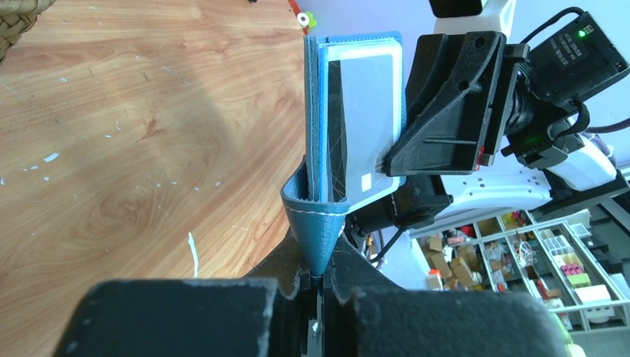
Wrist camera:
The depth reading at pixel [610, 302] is 3359 mm.
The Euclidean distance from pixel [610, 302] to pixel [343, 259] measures 4642 mm.
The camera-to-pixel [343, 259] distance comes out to 91 mm.
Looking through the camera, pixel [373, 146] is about 197 mm away.
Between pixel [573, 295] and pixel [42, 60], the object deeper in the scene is pixel [573, 295].
